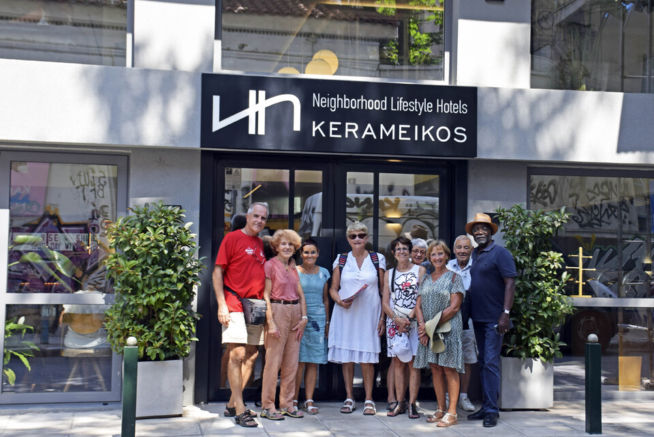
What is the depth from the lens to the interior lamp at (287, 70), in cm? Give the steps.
Edges: (277, 71), (299, 72)
Physical size across the line of sight ≈ 24.4 cm
Size in the image = √((299 - 277)² + (72 - 71)²) = 22 px
Focal length ≈ 690 px
Depth = focal length × physical size / size in the image = 690 × 24.4 / 22 = 765.3 cm
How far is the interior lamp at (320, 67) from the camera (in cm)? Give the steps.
Edges: (304, 71), (333, 72)
Physical size across the line of sight ≈ 32.1 cm
Size in the image = √((333 - 304)² + (72 - 71)²) = 29 px
Depth = focal length × physical size / size in the image = 690 × 32.1 / 29 = 763.8 cm
